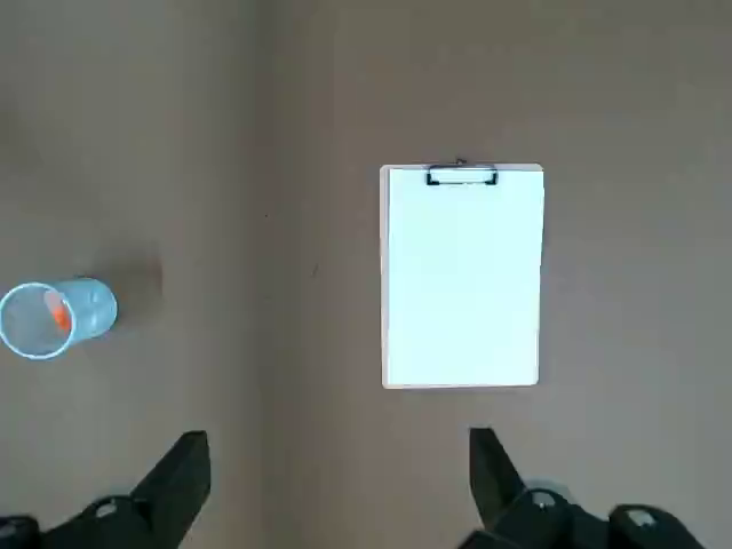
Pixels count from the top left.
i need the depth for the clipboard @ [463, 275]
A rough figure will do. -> About 0.61 metres.
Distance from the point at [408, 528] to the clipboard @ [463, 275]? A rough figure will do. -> About 0.38 metres.
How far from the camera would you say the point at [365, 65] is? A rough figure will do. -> About 0.58 metres.
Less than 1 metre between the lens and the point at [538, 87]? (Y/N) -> Y.
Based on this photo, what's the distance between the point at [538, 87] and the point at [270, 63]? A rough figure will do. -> About 0.36 metres.
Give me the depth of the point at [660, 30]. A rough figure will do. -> About 0.59 metres.
